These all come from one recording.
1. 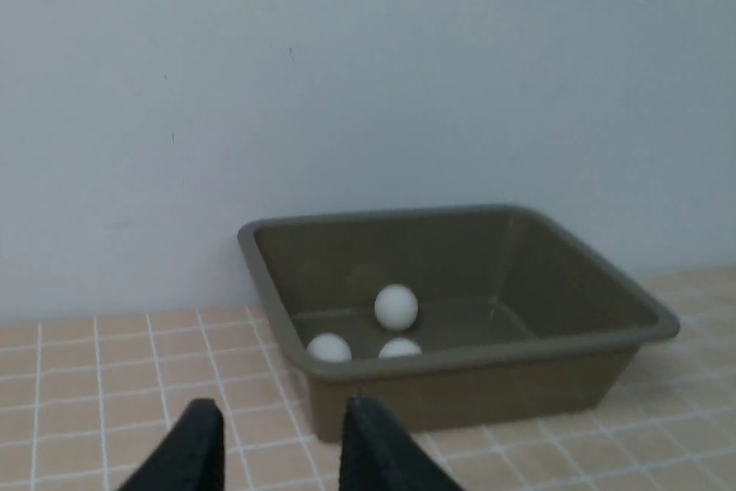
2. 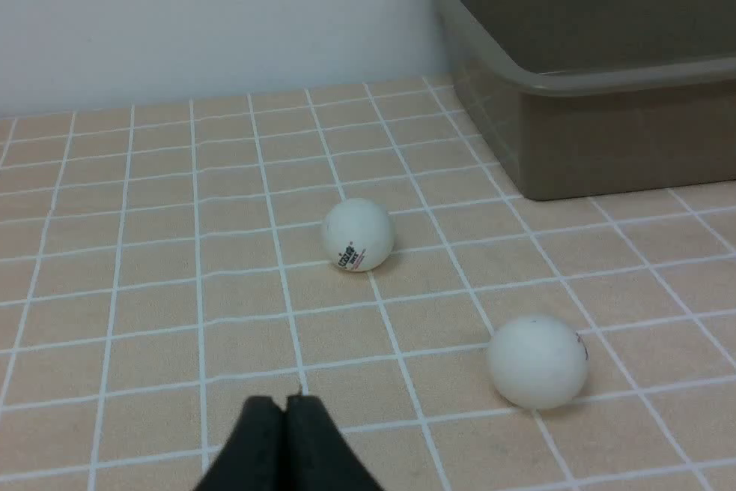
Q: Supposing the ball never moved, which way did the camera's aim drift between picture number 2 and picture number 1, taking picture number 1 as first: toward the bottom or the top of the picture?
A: the bottom
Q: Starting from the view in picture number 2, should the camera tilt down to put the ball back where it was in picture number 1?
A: no
